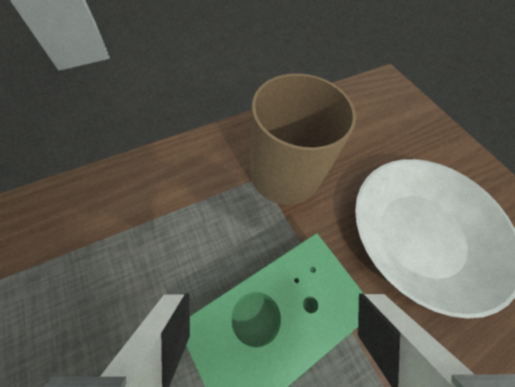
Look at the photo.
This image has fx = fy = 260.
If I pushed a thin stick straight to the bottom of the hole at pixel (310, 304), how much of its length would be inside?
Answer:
1.6 cm.
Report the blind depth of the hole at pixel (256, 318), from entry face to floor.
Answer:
2.0 cm.
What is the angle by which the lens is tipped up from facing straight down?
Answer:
28°.
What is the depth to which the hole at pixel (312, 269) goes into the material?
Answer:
0.4 cm.
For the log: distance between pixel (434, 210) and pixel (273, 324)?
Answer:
20.6 cm.
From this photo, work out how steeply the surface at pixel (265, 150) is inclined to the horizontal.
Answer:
90°.
